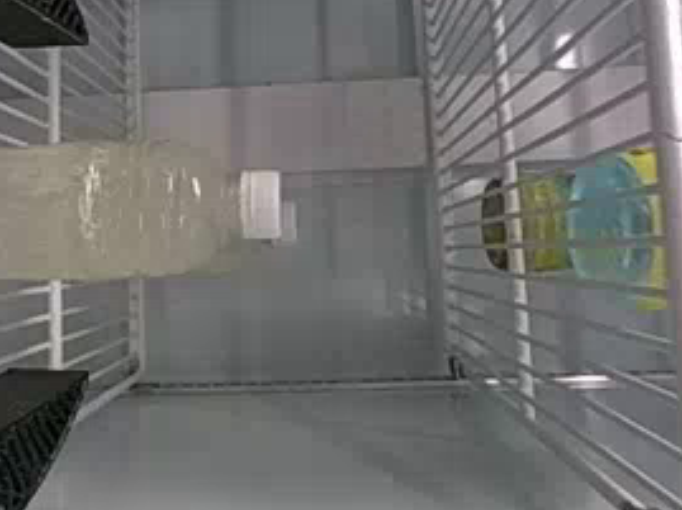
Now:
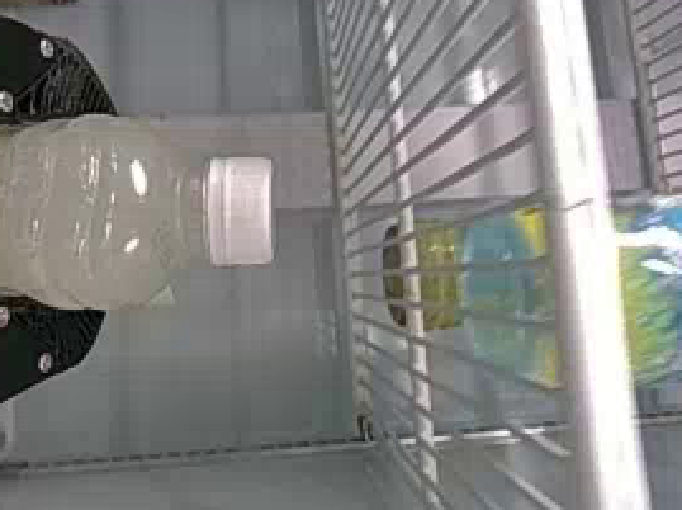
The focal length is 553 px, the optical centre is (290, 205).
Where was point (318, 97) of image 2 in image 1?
[413, 64]
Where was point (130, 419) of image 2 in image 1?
[242, 354]
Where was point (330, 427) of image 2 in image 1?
[422, 368]
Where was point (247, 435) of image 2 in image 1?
[345, 372]
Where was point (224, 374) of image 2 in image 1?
[325, 317]
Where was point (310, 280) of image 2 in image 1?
[404, 235]
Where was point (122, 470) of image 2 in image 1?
[240, 394]
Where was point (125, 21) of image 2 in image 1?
out of view
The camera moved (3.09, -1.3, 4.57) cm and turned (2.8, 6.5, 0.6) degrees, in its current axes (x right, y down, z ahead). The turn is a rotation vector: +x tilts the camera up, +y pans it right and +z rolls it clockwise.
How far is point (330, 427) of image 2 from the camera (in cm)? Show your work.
Same point in image 1: (422, 368)
Lens distortion: small
Without the rotation = (422, 368) rotated by (-2.8, -6.5, -0.6) degrees = (360, 393)
Shift in y = 393 - 427 = -34 px
Pixels from centre = 393 - 205 = 188 px
Depth = (focal length * move down - pixels from centre * move ahead) / shift = (553 * (-1.3) - 188 * 4.57) / (-34) = (-718.9 - 859.16) / (-34) = -1578.06 / (-34) = 46.4 cm
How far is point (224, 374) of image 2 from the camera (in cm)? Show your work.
Same point in image 1: (325, 317)
Lens distortion: small
Without the rotation = (325, 317) rotated by (-2.8, -6.5, -0.6) degrees = (264, 345)
Shift in x = 264 - 224 = 40 px
Pixels from centre = 264 - 290 = -26 px
Depth = (focal length * move right - pixels from centre * move ahead) / shift = (553 * 3.09 - (-26) * 4.57) / 40 = (1708.77 - (-118.82)) / 40 = 1827.59 / 40 = 45.7 cm
